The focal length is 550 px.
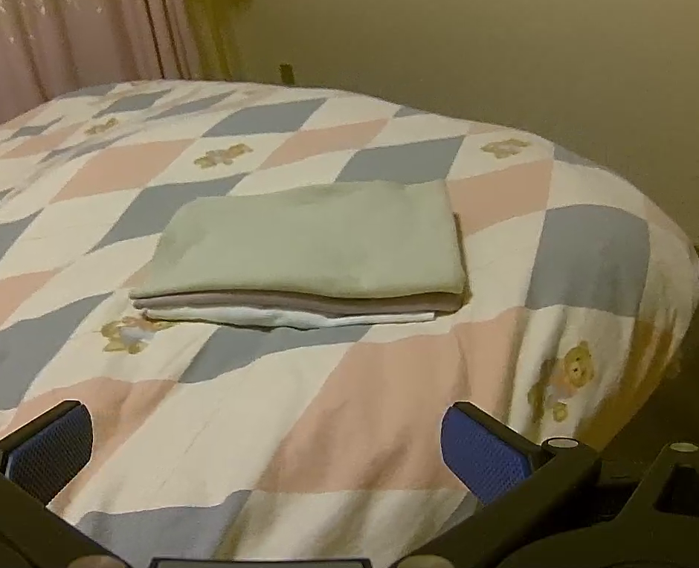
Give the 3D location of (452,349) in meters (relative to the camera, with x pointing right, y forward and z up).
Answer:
(0.072, 0.377, -0.045)

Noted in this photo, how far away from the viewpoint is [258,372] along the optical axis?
0.372 metres

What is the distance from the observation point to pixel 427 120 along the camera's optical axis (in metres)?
0.778

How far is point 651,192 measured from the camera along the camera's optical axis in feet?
4.643

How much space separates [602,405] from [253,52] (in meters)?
2.306

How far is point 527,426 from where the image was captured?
1.173 ft

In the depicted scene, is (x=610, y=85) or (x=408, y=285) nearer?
(x=408, y=285)

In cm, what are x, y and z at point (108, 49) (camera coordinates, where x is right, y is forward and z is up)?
(-92.6, 190.5, 94.1)

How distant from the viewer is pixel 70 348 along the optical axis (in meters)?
0.405

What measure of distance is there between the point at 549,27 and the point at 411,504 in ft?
4.838

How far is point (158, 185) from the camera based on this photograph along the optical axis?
2.186ft

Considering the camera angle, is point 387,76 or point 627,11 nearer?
point 627,11

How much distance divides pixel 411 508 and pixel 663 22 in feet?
4.548

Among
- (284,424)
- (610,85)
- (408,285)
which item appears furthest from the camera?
(610,85)

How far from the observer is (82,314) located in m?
0.441

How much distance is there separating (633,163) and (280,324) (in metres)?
1.369

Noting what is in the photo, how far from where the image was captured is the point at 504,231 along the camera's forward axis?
1.578ft

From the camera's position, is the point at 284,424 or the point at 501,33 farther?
the point at 501,33

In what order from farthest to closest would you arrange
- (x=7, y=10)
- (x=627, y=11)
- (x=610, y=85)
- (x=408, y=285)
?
(x=7, y=10)
(x=610, y=85)
(x=627, y=11)
(x=408, y=285)

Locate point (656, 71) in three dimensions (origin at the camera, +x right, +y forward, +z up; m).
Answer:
(0.829, 1.220, 0.545)

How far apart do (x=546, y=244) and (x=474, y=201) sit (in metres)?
0.107

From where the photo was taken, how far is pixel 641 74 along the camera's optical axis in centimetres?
125.8

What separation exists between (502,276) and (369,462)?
0.198 m
